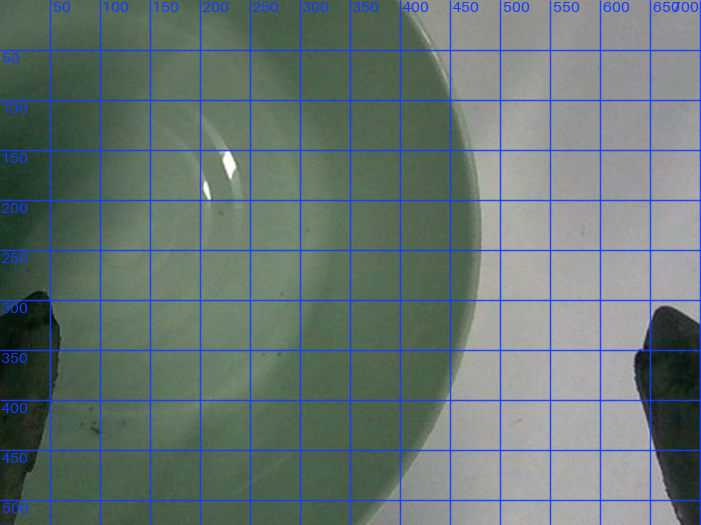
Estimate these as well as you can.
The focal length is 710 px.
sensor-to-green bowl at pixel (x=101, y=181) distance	6 inches
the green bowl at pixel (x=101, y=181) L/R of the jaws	left
